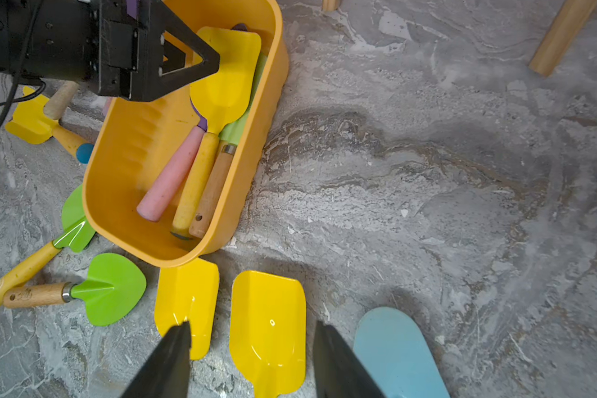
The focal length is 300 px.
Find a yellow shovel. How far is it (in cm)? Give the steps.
Position in the image: (269, 314)
Edges: (231, 356), (304, 357)
Span in pixels = sqrt((304 - 231)**2 + (357 - 356)**2) = 73 px
Actual span ~ 6.4 cm
Depth = focal length * actual span / span in pixels = 300 * 6.4 / 73 = 26.3 cm
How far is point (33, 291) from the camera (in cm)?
35.4
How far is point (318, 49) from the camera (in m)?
0.311
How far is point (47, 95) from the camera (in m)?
0.478
